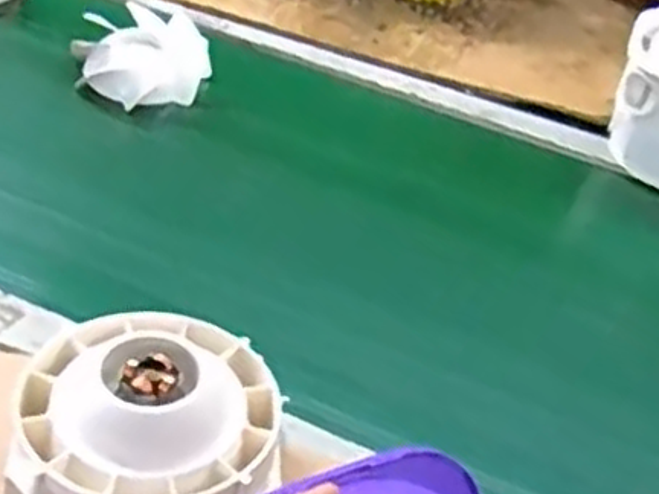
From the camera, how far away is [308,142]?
2.849 feet

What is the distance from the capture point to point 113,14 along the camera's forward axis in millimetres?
842

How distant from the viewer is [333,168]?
0.88 m

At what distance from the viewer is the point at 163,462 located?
1.491ft

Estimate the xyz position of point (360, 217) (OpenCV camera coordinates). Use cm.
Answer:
(2.7, -2.5, 85.8)

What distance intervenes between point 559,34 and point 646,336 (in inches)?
13.48

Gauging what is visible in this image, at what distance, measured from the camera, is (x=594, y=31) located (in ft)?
3.30

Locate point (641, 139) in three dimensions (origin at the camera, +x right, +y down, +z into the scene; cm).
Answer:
(24.7, -8.5, 80.2)

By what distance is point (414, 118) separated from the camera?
88.9 cm

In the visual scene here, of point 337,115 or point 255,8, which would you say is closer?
point 337,115

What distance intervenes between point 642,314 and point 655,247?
0.188ft

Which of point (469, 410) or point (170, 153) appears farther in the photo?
point (170, 153)

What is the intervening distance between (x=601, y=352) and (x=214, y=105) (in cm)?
37.6

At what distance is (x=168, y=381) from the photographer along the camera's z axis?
0.47 metres

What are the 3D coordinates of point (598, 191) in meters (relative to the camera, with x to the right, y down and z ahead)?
(0.234, -0.048, 0.875)

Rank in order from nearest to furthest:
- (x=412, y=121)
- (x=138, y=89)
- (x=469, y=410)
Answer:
(x=469, y=410)
(x=138, y=89)
(x=412, y=121)

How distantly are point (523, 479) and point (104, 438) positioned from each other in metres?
0.27

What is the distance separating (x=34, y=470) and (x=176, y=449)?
65 millimetres

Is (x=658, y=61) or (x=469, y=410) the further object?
(x=658, y=61)

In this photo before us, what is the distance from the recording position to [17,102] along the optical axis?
0.81 m

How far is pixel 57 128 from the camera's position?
79.6 cm

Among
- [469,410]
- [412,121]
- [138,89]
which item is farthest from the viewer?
[412,121]

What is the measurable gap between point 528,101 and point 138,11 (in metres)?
0.35
